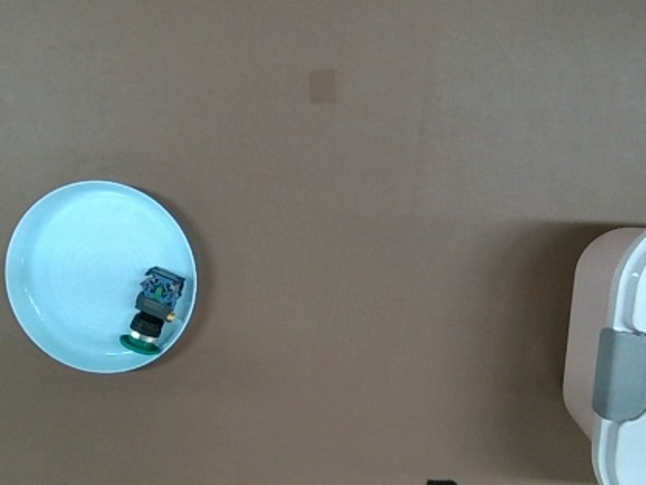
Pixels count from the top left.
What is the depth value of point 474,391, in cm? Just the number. 58.9
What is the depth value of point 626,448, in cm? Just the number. 43.5
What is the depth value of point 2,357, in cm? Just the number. 58.5
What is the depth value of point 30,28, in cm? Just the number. 55.6
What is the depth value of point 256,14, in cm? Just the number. 55.5
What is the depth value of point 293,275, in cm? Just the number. 57.8
